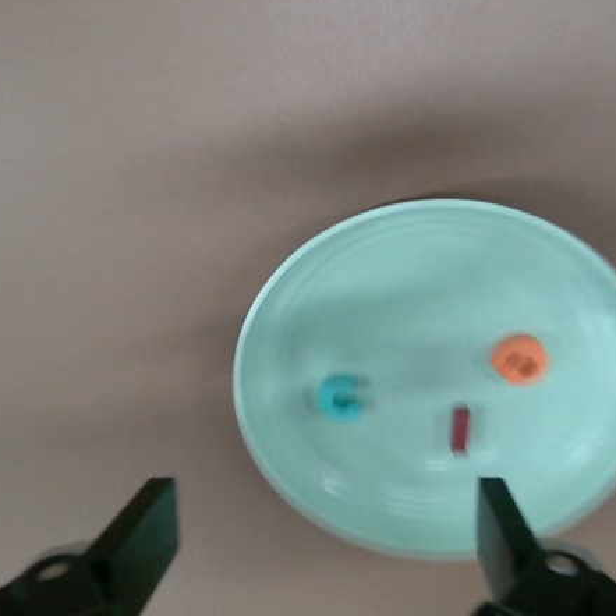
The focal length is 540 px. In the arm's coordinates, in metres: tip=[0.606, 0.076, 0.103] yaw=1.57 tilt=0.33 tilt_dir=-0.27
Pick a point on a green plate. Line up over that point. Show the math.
Green plate: at (378, 324)
Spot straight below the gripper: (360, 326)
Gap right in the image ≈ 0.009 m
Gap up in the image ≈ 0.002 m
Image right, in the arm's axes = (cos(yaw), sin(yaw)) = (cos(1.57), sin(1.57)) = (0.001, 1.000)
Image up, in the arm's axes = (-sin(yaw), cos(yaw)) = (-1.000, 0.001)
Move = gap right × image right + gap up × image up = 0.009 × (0.001, 1.000) + 0.002 × (-1.000, 0.001) = (-0.002, 0.009) m
Goal = tip + move = (0.606, 0.076) + (-0.002, 0.009) = (0.604, 0.085) m
Length of the move = √((-0.002)² + 0.009²) = 0.009 m
Lined up to begin with (within 0.02 m)? 0.009 < 0.02, so yes
